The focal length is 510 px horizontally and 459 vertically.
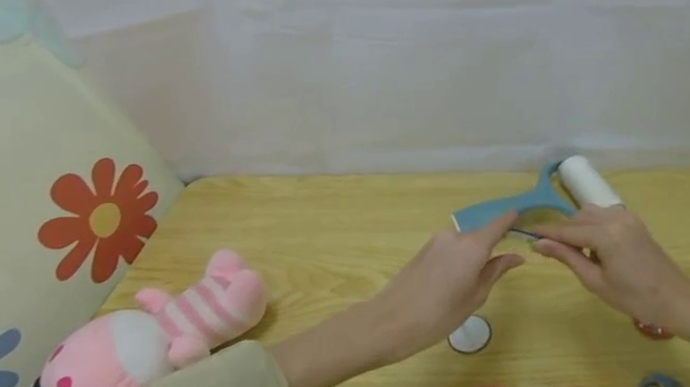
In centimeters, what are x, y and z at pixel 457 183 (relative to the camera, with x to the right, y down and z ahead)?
(14.6, -1.1, 67.7)

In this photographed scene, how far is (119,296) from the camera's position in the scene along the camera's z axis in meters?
0.68

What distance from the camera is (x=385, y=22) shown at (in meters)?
0.56

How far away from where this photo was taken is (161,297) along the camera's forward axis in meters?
0.61

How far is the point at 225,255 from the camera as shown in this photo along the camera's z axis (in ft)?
2.00

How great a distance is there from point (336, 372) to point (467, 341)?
0.22 meters

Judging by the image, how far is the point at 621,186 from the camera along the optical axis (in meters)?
0.62

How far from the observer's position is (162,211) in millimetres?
760

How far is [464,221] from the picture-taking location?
0.60 meters

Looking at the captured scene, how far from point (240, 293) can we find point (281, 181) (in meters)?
0.22

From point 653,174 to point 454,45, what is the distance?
0.33 m

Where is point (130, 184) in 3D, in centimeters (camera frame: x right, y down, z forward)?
(-23.3, -1.8, 69.6)

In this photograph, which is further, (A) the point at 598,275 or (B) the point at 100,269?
(B) the point at 100,269

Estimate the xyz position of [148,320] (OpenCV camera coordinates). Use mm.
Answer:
(-165, 122, 562)

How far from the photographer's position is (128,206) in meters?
0.70

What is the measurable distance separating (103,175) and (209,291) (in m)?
0.20

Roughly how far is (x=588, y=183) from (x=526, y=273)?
145mm

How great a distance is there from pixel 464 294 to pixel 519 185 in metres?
0.30

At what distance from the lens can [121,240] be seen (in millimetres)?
703
